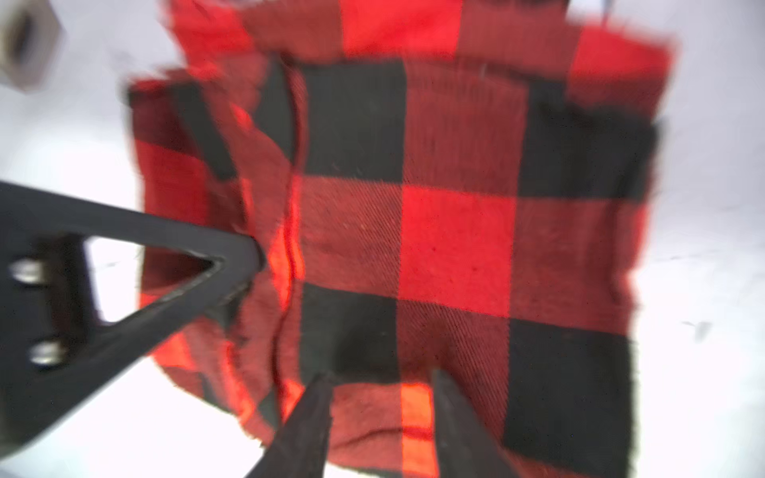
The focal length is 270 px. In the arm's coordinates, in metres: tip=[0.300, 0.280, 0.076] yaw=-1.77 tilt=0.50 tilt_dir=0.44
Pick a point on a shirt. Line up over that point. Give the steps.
Shirt: pixel (455, 232)
Spot straight below the gripper: (387, 362)
Offset right in the picture: about 0.026 m
Offset up in the picture: about 0.050 m
Picture right, in the arm's axes = (cos(yaw), sin(yaw)) = (cos(-1.77), sin(-1.77)) = (-0.198, -0.980)
Picture up, in the arm's axes = (-sin(yaw), cos(yaw)) = (0.980, -0.198)
Move = offset right * picture right + offset up * picture up = 0.026 * (-0.198, -0.980) + 0.050 * (0.980, -0.198) = (0.044, -0.035) m
Goal = tip + move = (0.300, 0.280) + (0.044, -0.035) = (0.344, 0.245) m
Length of the move = sqrt(0.044^2 + (-0.035)^2) = 0.056 m
Already lined up (within 0.02 m)? 0.056 >= 0.02, so no
